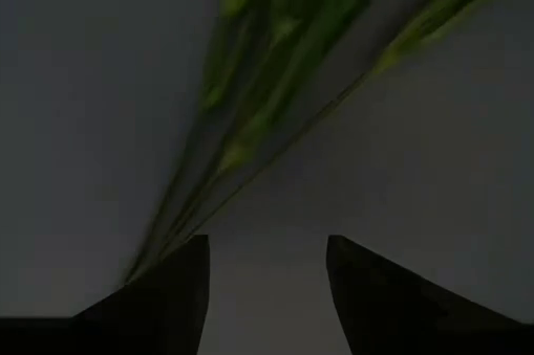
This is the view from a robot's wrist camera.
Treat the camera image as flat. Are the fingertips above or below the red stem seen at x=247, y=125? Below.
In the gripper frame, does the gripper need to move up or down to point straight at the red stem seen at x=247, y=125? Up.
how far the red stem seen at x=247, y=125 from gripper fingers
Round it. 4 cm.
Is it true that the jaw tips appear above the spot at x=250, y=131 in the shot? No.
